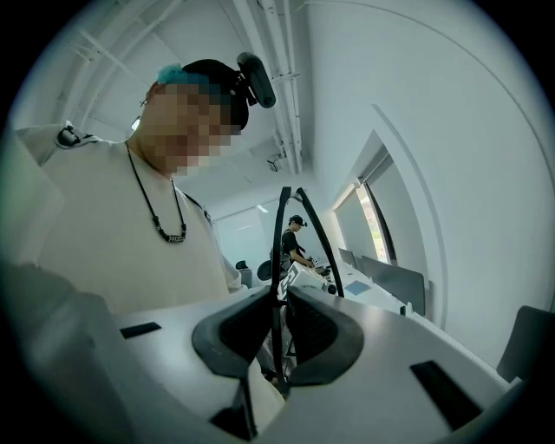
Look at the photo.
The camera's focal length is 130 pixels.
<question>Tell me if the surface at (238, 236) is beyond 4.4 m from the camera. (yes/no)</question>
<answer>no</answer>
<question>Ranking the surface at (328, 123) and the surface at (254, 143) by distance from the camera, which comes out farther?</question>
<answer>That's the surface at (254, 143).</answer>
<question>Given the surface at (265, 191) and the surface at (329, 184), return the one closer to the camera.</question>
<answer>Closer: the surface at (329, 184)</answer>
